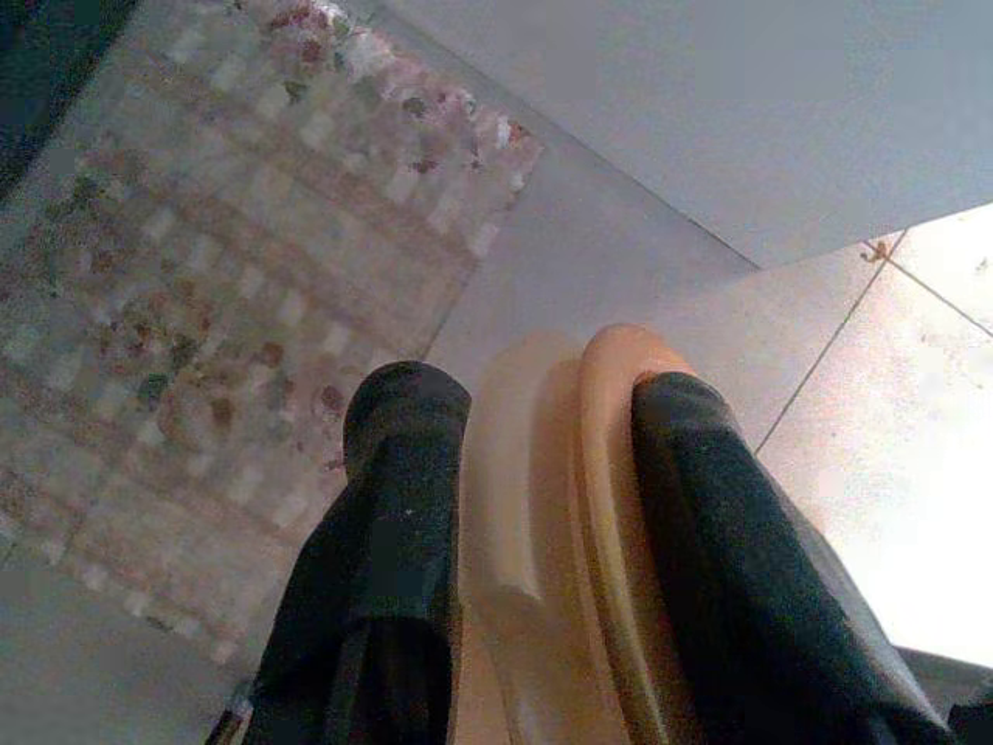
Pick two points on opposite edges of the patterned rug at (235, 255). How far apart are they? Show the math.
Physical size ≈ 64.7 cm
Edges: (48, 559), (373, 32)
Apparent size = √((373 - 48)² + (559 - 32)²) = 619 px
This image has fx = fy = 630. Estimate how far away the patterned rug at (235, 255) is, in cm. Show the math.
Distance from the camera = focal length · physical size / apparent size = 630 · 64.7 / 619 = 65.8 cm
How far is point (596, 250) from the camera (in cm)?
67.2
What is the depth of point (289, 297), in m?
0.66
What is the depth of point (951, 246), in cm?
69.8
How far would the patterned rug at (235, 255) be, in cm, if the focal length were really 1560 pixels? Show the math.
Distance from the camera = focal length · physical size / apparent size = 1560 · 64.7 / 619 = 163.1 cm
